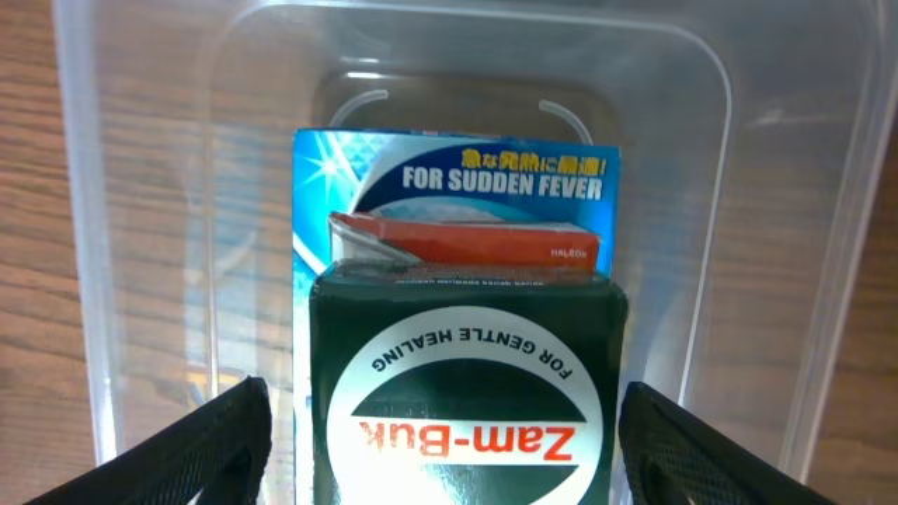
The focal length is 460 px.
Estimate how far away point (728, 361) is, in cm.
18.7
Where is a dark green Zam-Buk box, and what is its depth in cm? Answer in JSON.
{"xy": [466, 352], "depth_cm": 9.1}
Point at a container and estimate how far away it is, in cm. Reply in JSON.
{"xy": [737, 90], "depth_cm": 16.5}
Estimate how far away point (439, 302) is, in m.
0.091
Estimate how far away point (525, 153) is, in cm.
13.7
